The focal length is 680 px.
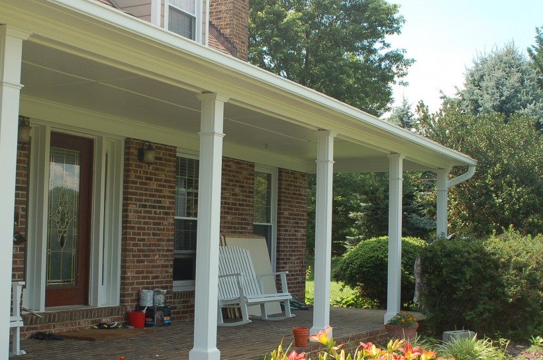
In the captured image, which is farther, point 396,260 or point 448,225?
point 448,225

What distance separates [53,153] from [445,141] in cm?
881

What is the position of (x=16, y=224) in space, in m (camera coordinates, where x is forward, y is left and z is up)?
(6.83, 2.58, -0.45)

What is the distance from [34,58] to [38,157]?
7.29ft

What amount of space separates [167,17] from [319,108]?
3.01 m

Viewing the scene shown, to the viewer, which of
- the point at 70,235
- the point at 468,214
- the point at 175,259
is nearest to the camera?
the point at 70,235

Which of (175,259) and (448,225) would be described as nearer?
(175,259)

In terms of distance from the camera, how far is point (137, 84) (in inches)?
229

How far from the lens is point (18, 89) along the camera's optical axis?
3948 mm

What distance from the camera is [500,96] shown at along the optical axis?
21.5 m

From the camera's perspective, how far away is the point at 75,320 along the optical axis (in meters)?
7.18

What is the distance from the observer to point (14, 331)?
19.2 feet

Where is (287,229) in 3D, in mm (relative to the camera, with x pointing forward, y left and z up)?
(11202, -258, -829)

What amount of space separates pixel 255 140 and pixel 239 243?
4.91 ft

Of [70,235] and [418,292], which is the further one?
[418,292]

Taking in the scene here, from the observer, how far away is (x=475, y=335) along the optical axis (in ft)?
26.6

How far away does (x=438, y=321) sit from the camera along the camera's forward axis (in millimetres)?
9125

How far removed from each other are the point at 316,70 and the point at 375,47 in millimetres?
3320

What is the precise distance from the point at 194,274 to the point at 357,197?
16202mm

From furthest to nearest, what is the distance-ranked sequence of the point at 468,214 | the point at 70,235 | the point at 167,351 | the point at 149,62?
1. the point at 468,214
2. the point at 70,235
3. the point at 167,351
4. the point at 149,62

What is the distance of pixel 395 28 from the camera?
25.6m

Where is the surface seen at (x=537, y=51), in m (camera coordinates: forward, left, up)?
(29.22, -11.44, 5.54)

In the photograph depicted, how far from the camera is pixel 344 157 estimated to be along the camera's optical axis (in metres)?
10.7
